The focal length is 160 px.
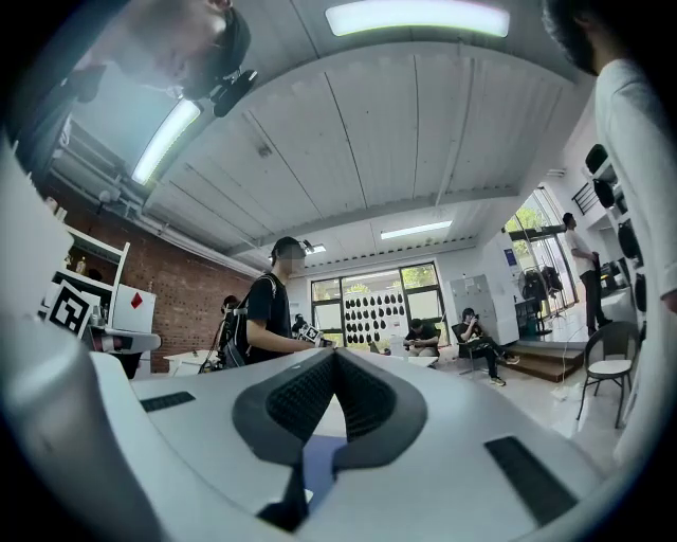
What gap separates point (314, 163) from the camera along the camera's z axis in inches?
63.35

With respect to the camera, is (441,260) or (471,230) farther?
(441,260)

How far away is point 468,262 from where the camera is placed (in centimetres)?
340.7

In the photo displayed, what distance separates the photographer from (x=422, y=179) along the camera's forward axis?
71.95 inches

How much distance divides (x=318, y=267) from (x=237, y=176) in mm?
3155

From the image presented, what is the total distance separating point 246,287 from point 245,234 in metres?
1.58

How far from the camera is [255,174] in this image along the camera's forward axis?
5.358 feet

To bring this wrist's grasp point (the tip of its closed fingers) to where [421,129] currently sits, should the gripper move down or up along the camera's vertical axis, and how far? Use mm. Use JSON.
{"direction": "up", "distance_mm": 1478}

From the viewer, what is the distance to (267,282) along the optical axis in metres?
0.80

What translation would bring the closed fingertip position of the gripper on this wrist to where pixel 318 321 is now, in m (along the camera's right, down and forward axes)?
(-0.523, 1.446, 4.309)

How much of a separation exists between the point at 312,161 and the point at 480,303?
4006 millimetres

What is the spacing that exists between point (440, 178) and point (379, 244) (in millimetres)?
1927

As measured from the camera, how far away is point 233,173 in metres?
1.55

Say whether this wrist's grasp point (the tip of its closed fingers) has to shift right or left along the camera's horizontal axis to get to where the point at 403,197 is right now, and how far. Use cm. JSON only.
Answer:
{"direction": "right", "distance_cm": 99.7}

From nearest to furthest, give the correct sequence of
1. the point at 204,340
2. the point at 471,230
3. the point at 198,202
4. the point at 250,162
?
the point at 250,162 < the point at 198,202 < the point at 204,340 < the point at 471,230

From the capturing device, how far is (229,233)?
8.787ft

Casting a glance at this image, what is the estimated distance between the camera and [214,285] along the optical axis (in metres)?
2.87

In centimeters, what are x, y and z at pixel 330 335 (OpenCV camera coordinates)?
(-18.9, 181.9, 418.7)

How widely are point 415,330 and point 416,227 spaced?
6.312 feet

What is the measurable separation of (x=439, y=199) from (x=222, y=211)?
3377 millimetres

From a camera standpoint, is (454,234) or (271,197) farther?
(454,234)

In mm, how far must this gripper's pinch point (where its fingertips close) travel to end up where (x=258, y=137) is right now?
1937

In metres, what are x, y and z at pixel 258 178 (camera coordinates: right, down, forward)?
(-0.977, -1.126, 1.700)

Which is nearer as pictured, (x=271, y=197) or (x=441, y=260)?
(x=271, y=197)

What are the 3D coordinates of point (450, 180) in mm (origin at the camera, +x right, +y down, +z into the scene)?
(1599, -1258, 1806)

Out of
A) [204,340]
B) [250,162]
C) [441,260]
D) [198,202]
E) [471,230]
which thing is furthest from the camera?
[441,260]

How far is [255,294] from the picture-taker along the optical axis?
2.433 ft
